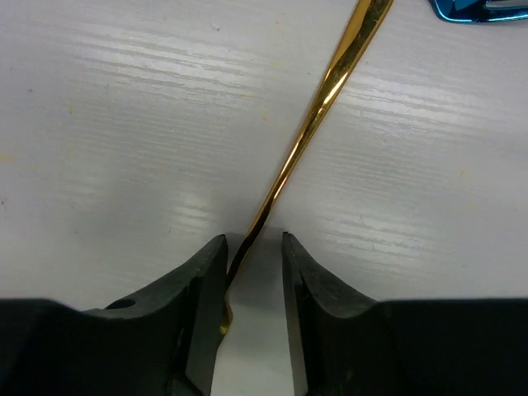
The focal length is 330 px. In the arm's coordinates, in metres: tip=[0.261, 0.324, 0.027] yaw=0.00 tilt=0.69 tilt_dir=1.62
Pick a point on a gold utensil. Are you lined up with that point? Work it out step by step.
Gold utensil: pixel (369, 12)
Going straight down, the gripper lands at: (254, 242)
Gap right in the image ≈ 0.046 m
Gap up in the image ≈ 0.093 m
Image right, in the arm's axes = (cos(yaw), sin(yaw)) = (cos(0.00), sin(0.00)) = (1.000, 0.000)
Image up, in the arm's axes = (-sin(yaw), cos(yaw)) = (0.000, 1.000)
Move = gap right × image right + gap up × image up = 0.046 × (1.000, 0.000) + 0.093 × (0.000, 1.000) = (0.046, 0.093) m
New position = tip + move = (0.261, 0.324) + (0.046, 0.093) = (0.307, 0.417) m
Distance to move = √(0.046² + 0.093²) = 0.104 m
Lined up (within 0.02 m)? 0.104 ≥ 0.02, so no
